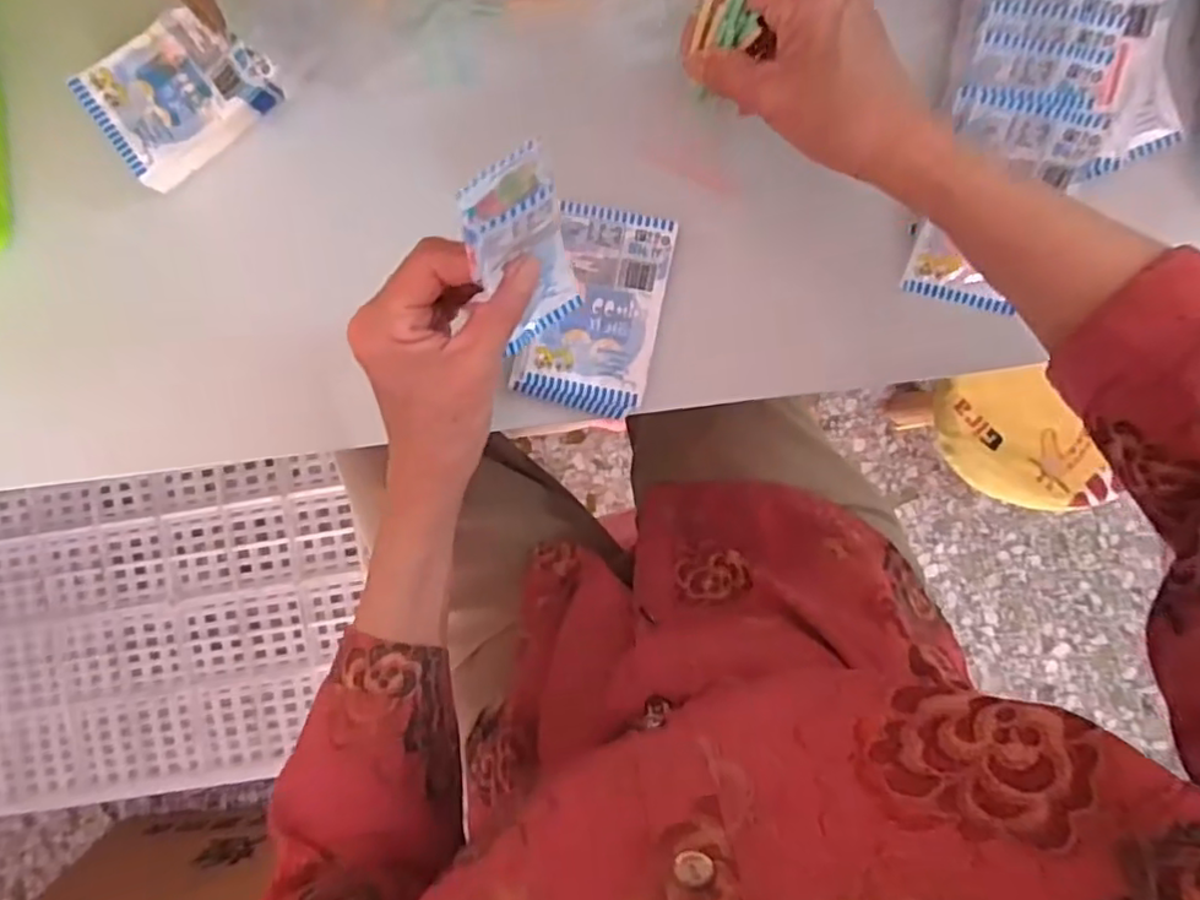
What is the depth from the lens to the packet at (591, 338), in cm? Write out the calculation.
Opposite edges: (617, 208), (571, 410)
Physical span across the line of sight ≈ 11.5 cm
Apparent span = √((617 - 571)² + (410 - 208)²) = 207 px
Focal length ≈ 730 px
Depth = focal length · physical span / apparent span = 730 · 11.5 / 207 = 40.6 cm
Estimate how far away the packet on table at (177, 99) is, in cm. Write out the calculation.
Opposite edges: (123, 163), (267, 57)
Physical span across the line of sight ≈ 9.9 cm
Apparent span = √((267 - 123)² + (163 - 57)²) = 179 px
Depth = focal length · physical span / apparent span = 730 · 9.9 / 179 = 40.4 cm
